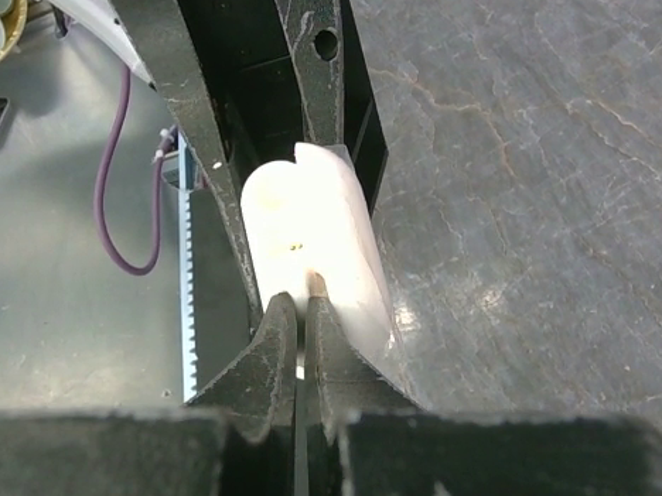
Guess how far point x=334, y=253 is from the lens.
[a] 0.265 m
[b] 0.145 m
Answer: [b]
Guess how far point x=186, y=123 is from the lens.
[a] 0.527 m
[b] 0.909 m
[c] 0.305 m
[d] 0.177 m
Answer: [d]
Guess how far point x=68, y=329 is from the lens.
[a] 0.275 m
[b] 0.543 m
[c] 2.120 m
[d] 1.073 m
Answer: [b]
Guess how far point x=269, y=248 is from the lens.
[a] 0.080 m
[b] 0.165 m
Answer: [b]
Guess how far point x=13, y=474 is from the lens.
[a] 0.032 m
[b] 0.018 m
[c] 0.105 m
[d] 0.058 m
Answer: [a]
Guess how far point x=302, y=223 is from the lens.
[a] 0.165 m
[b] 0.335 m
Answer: [a]
